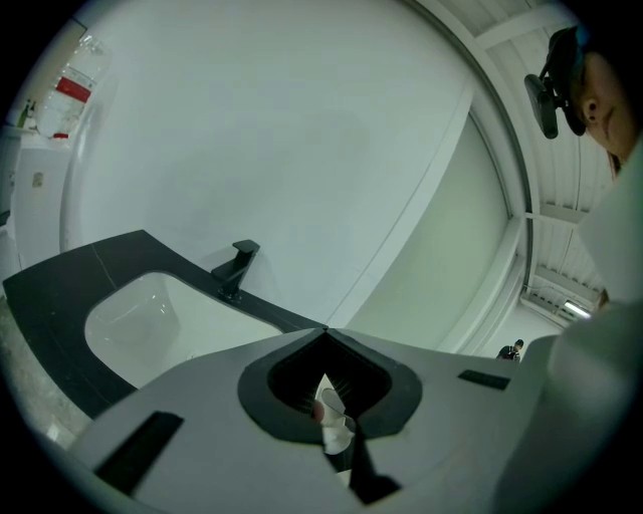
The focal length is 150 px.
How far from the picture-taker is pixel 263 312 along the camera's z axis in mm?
442

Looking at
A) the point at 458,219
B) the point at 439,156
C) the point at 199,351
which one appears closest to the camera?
the point at 199,351

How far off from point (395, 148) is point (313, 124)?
0.956 ft

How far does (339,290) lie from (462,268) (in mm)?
1158

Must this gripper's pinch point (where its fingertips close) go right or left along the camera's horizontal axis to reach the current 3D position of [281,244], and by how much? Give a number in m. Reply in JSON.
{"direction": "left", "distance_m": 0.135}

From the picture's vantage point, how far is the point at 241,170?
1.195 feet

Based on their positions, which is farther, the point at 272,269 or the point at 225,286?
the point at 272,269

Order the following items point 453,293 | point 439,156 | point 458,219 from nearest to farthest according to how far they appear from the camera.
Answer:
point 439,156 → point 458,219 → point 453,293

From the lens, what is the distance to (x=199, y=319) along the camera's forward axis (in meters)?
0.343

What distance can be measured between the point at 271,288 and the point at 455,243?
1170mm

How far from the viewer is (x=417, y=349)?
0.069 meters

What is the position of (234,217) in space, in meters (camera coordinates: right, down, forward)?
(-0.258, -0.114, 0.399)

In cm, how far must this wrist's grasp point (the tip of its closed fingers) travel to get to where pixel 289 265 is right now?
38.9

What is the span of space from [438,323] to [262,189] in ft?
5.463

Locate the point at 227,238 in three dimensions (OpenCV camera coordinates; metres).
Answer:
(-0.287, -0.054, 0.411)

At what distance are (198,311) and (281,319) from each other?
0.253 meters

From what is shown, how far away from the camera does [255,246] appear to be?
39.6 centimetres

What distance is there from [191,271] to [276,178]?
381 millimetres

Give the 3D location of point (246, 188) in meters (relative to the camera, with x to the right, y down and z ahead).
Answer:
(-0.217, -0.194, 0.383)

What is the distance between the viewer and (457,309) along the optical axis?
3.878 ft

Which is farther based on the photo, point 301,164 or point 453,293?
point 453,293

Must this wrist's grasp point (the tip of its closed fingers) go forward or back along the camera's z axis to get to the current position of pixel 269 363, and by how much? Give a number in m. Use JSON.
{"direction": "back", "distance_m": 0.050}

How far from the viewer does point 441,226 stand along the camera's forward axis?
0.774m

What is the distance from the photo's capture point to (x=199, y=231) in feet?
1.254

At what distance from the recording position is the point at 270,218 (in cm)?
42.5

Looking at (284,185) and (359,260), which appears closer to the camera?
(284,185)

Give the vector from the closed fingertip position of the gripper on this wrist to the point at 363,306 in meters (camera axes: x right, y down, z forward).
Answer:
(0.219, 0.235, 0.714)
